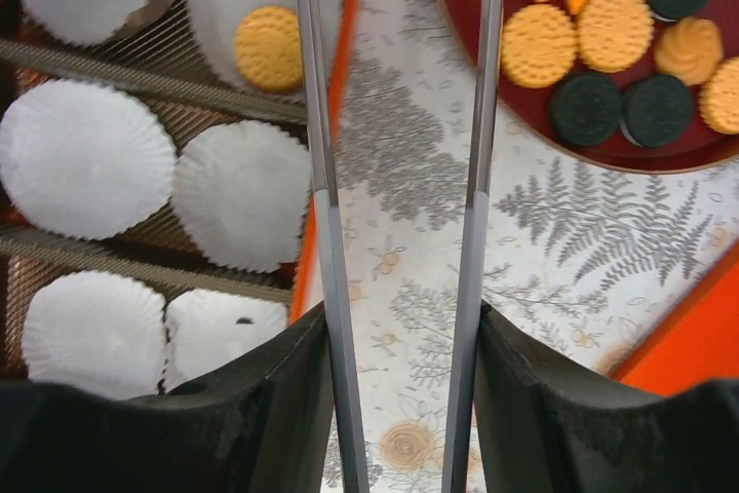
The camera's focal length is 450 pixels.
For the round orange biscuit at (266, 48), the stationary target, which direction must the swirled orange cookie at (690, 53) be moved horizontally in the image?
Left.
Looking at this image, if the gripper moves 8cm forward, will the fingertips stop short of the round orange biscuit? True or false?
True.
